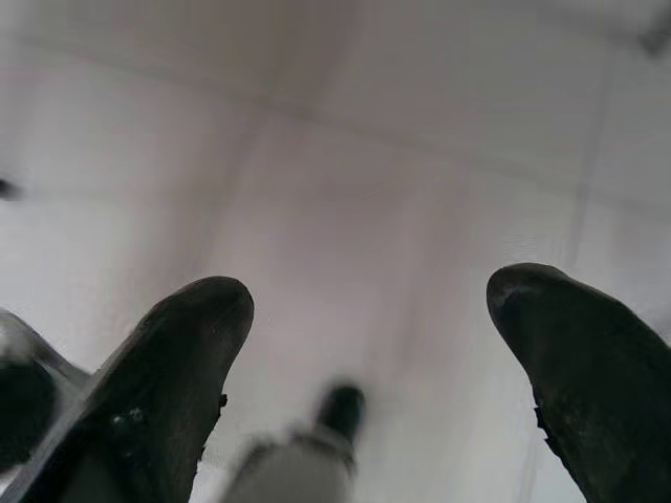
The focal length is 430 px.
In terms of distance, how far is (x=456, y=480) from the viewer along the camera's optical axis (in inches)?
23.13

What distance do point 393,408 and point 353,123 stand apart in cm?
55.1

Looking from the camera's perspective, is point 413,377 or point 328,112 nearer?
point 413,377

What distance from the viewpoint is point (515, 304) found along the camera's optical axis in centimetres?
8.9

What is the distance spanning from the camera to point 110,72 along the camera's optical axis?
3.019 ft

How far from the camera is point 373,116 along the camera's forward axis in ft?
2.86

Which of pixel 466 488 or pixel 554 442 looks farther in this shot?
pixel 466 488

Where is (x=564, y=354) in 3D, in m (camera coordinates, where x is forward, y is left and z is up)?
(0.075, -0.041, -0.019)

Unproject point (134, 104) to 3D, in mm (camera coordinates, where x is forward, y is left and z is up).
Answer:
(906, 425, 304)

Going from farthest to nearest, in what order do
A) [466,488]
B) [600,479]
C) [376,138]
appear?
[376,138]
[466,488]
[600,479]

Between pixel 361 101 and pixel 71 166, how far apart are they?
23.93 inches

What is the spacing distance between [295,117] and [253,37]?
0.21 m

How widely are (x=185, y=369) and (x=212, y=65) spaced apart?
0.96 m

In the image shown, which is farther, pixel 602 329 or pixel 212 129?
pixel 212 129

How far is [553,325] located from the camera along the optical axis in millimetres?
79

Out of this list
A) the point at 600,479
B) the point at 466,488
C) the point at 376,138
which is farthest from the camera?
the point at 376,138

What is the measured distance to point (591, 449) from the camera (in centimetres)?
6.8

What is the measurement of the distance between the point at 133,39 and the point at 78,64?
0.431ft

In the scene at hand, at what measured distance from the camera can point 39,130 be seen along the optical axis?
88.9 centimetres

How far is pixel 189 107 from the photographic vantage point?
89.9 centimetres

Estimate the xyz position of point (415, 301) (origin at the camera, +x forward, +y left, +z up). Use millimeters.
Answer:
(682, -131, -88)

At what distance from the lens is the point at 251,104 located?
2.920 feet

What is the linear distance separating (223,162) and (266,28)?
12.22 inches
